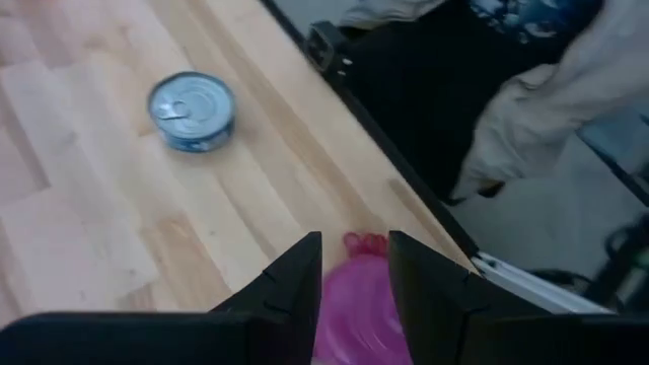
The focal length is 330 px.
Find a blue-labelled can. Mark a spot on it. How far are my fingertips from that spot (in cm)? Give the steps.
Where the fingertips would meet: pixel (357, 243), depth: about 11.0 cm
Blue-labelled can: pixel (193, 97), depth: about 34.6 cm
Forward = object depth - fingertip depth = 34.6 - 11.0 = 23.6 cm
Right of the fingertips: about -15.2 cm
Down from the fingertips: about -11.2 cm
Distance = sqrt(forward^2 + right^2 + down^2) = sqrt(23.6^2 + (-15.2)^2 + (-11.2)^2) = 30.2 cm
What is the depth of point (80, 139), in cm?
33.0
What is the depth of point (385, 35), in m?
0.662
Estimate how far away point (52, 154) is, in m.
0.317
